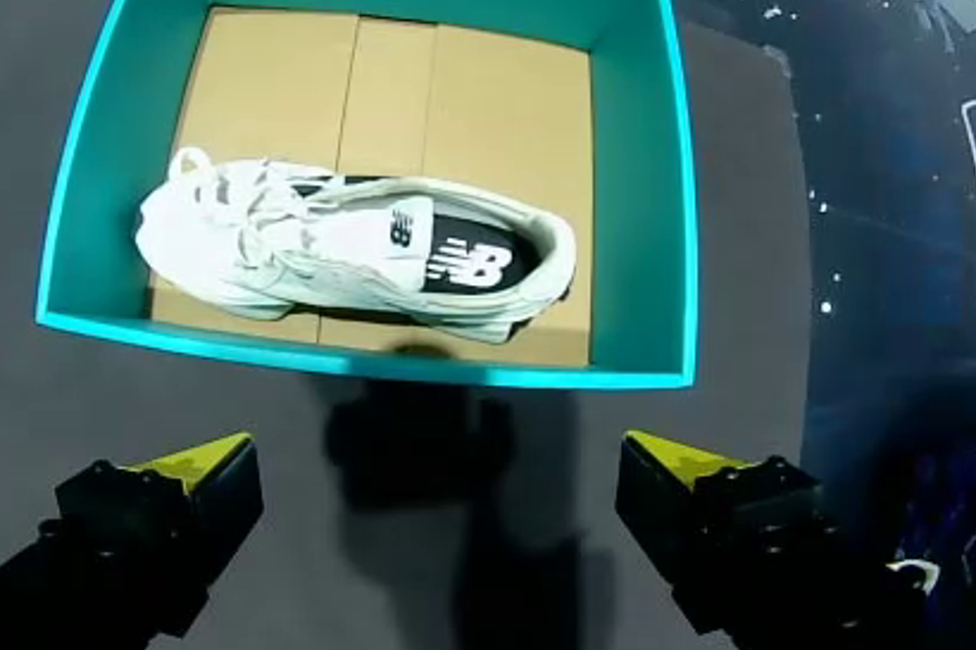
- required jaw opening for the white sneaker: 3.1 in
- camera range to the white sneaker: 10.9 in
